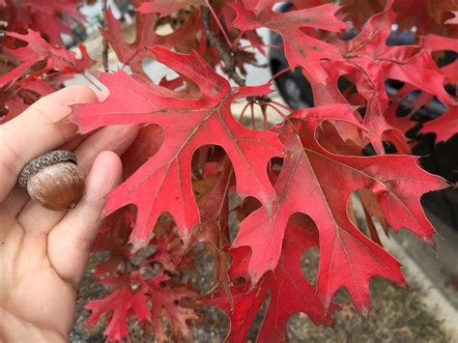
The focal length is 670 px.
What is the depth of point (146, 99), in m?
0.175
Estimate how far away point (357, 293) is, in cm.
16.6
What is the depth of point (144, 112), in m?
0.174
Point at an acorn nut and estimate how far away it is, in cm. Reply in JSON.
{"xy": [53, 180], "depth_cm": 18.5}
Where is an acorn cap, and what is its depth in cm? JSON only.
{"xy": [43, 164], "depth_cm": 19.2}
